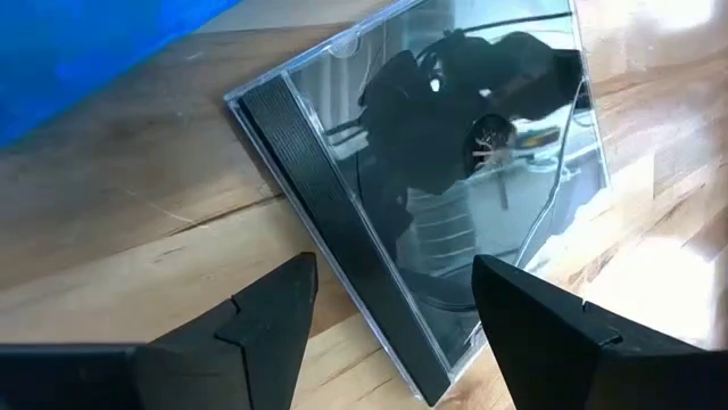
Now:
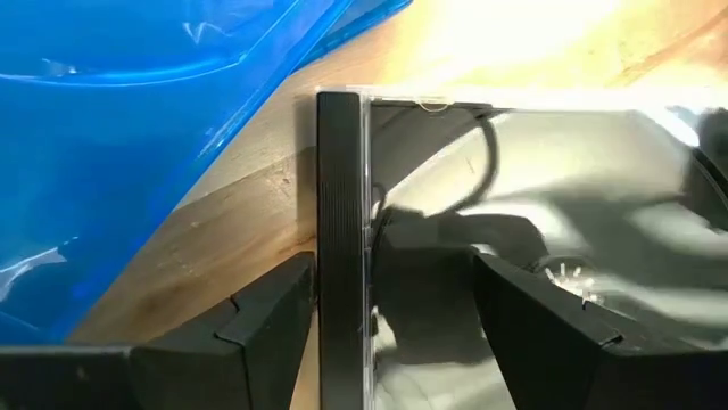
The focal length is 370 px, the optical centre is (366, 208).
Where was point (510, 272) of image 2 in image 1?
on the gripper
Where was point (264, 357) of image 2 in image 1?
on the gripper
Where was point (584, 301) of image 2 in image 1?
on the gripper
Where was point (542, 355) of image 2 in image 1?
on the gripper
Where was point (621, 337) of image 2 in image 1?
on the gripper
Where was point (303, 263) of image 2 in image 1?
on the gripper
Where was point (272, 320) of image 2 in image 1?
on the gripper
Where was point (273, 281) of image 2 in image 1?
on the gripper
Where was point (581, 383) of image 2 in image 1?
on the gripper
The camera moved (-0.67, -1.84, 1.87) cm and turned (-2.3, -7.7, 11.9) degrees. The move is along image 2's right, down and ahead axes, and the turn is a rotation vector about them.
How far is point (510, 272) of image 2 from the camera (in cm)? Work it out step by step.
In image 1: it moves with the camera, so can't triangulate
Estimated depth ≈ 9.1 cm
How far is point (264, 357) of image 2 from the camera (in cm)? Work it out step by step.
In image 1: it moves with the camera, so can't triangulate
Estimated depth ≈ 6.6 cm
